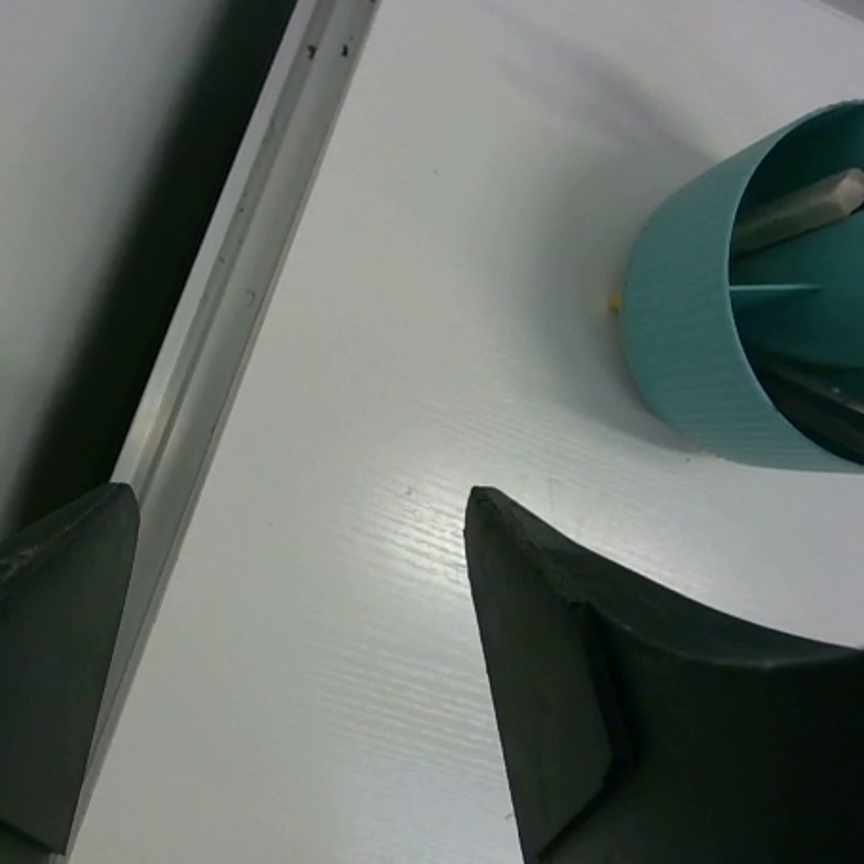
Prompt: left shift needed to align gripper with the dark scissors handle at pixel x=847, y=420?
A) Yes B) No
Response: B)

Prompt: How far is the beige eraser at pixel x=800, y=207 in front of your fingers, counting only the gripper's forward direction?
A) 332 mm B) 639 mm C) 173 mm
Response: C)

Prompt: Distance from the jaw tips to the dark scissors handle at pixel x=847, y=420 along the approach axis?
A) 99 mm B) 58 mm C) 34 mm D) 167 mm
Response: A)

